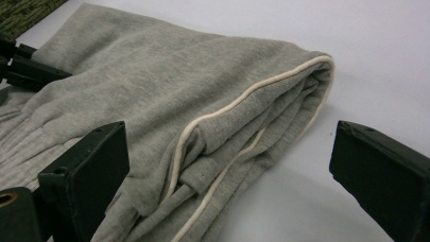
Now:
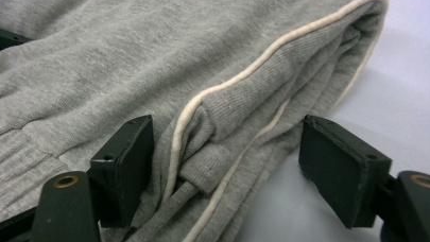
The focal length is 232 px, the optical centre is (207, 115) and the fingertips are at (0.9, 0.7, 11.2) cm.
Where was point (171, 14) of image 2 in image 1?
[179, 60]
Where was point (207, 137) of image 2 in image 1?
[200, 151]
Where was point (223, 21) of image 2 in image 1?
[218, 69]
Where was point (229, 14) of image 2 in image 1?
[223, 63]
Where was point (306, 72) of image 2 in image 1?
[276, 109]
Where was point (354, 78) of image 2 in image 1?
[315, 113]
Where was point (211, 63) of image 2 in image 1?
[208, 98]
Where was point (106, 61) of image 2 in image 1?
[130, 95]
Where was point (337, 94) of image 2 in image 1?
[302, 126]
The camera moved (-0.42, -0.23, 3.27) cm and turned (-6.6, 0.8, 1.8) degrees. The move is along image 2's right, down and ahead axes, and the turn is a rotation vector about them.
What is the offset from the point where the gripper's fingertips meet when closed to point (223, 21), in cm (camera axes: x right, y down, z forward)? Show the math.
In image 1: (218, 69)
Lens distortion: small
Corrected for the turn = (218, 69) rotated by (6.6, -0.8, -1.8) degrees = (213, 40)
Shift in y = 40 - 21 = 19 px
Pixels from centre = 40 - 115 = -75 px
Depth = (focal length * move down - pixels from centre * move ahead) / shift = (232 * (-0.23) - (-75) * 3.27) / 19 = (-53.36 - (-245.25)) / 19 = 191.89 / 19 = 10.1 cm
Right of the camera = (x - centre x) * depth / focal length = (223 - 207) * 10.1 / 232 = 0.7 cm
Down from the camera = (y - centre y) * depth / focal length = (21 - 115) * 10.1 / 232 = -4.1 cm
From the fingertips = (right, down, depth) - fingertips = (0.7, -4.1, 10.1) - (0.9, 0.7, 11.2) = (-0.2, -4.8, -1.1) cm
Is that point where the fingertips would close? no
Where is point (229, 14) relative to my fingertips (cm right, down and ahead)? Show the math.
In image 1: (223, 63)
Lens distortion: small
Corrected for the turn = (223, 63) rotated by (6.6, -0.8, -1.8) degrees = (218, 34)
Shift in y = 34 - 14 = 20 px
Pixels from centre = 34 - 115 = -81 px
Depth = (focal length * move down - pixels from centre * move ahead) / shift = (232 * (-0.23) - (-81) * 3.27) / 20 = (-53.36 - (-264.87)) / 20 = 211.51 / 20 = 10.6 cm
Right of the camera = (x - centre x) * depth / focal length = (229 - 207) * 10.6 / 232 = 1.0 cm
Down from the camera = (y - centre y) * depth / focal length = (14 - 115) * 10.6 / 232 = -4.6 cm
From the fingertips = (right, down, depth) - fingertips = (1.0, -4.6, 10.6) - (0.9, 0.7, 11.2) = (0.1, -5.3, -0.6) cm
Is that point where the fingertips would close? no
